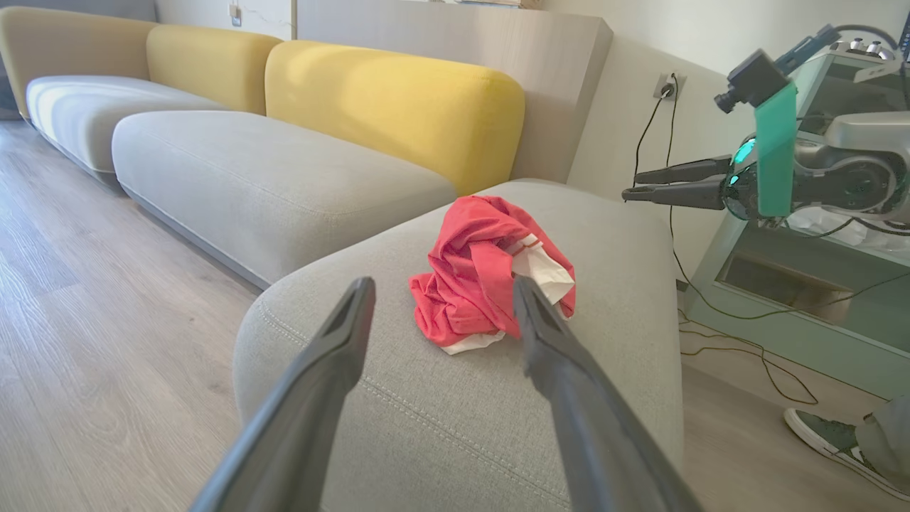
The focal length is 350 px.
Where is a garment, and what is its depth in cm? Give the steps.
Location: (494, 246)
Edge pixels: (467, 197), (505, 333)
Size in the image = sqrt((505 - 467)**2 + (333 - 197)**2) = 141 px
Real size ~ 15.6 cm
Depth = focal length * real size / size in the image = 350 * 15.6 / 141 = 38.7 cm
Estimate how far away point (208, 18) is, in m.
2.138
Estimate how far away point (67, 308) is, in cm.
78.5
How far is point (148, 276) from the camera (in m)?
0.937
